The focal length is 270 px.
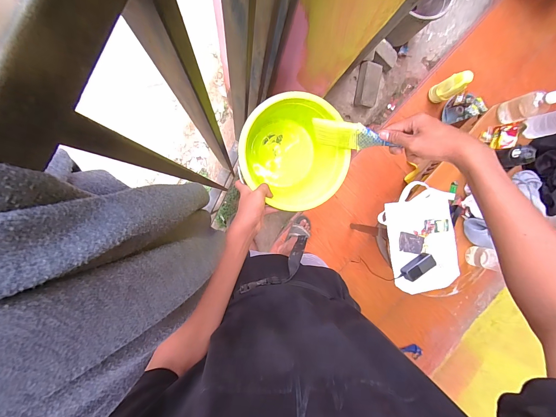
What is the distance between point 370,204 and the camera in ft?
5.852

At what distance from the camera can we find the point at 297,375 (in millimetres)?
281

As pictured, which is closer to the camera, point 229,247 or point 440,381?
point 229,247

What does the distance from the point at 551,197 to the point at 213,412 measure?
1.504 metres

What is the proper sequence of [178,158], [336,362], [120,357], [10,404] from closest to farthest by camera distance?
[10,404], [120,357], [336,362], [178,158]

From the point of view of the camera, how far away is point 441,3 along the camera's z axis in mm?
1517

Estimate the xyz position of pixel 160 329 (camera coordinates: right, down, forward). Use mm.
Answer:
(-87, 89, 200)

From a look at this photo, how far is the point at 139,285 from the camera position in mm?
154

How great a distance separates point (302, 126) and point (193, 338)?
55.2 centimetres

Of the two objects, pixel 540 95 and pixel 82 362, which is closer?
pixel 82 362

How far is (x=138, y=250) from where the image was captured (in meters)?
0.160

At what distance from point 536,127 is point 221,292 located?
1.521 metres

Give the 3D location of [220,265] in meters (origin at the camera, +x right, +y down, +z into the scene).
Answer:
(-0.096, 0.095, 0.451)

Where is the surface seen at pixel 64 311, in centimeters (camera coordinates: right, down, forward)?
(-8.3, 4.0, 10.5)

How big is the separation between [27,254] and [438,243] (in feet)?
4.260

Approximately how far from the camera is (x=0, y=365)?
90 millimetres

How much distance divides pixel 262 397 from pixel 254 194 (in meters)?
0.330

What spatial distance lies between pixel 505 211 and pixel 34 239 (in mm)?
463

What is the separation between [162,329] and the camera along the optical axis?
20.3 centimetres

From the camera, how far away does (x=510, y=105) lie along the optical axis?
3.863 feet

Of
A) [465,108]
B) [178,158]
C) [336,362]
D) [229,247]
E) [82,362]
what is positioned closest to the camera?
[82,362]

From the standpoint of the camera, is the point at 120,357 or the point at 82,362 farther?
the point at 120,357

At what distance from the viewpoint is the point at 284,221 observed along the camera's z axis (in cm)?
158.3
